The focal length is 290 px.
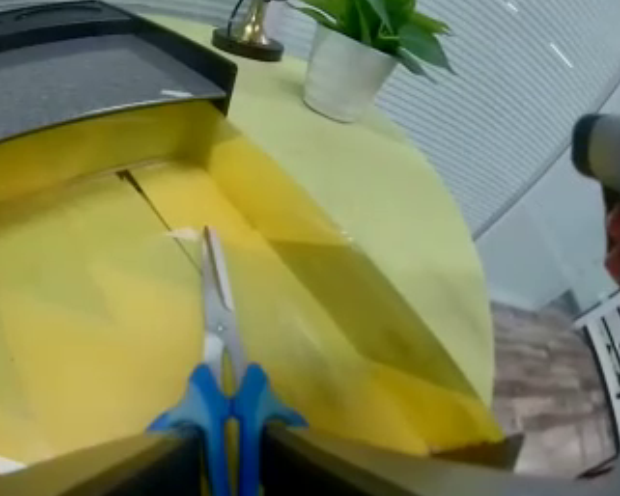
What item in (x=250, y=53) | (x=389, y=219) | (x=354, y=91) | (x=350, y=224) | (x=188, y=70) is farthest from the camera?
(x=250, y=53)

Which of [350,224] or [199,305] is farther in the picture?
[350,224]

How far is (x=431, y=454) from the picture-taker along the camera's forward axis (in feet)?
0.461

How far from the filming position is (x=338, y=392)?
0.444 feet

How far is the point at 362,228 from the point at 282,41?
664mm

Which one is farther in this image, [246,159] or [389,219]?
[389,219]

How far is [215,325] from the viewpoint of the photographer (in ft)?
0.411

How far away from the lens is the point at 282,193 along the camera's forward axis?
6.21 inches

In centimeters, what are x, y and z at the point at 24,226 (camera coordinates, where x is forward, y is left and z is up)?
(10.6, 14.6, 1.6)

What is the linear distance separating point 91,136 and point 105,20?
14.6 centimetres

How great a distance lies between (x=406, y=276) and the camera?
22.2cm

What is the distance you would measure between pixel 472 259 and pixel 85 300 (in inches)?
12.75

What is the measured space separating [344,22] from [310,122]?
0.119m

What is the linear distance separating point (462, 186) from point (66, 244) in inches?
48.10

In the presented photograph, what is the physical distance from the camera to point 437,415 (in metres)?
0.135

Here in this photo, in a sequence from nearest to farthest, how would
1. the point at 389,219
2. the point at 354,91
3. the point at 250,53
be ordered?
the point at 389,219 < the point at 354,91 < the point at 250,53

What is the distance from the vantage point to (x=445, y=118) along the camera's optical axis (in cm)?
88.3

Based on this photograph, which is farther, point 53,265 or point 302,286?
point 302,286

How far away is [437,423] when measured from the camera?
135 millimetres

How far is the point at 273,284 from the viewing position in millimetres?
158

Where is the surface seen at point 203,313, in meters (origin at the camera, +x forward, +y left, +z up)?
(0.127, 0.049, -0.031)

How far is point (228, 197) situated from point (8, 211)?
13.4cm

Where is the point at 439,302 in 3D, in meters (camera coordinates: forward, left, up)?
(0.223, -0.099, -0.039)
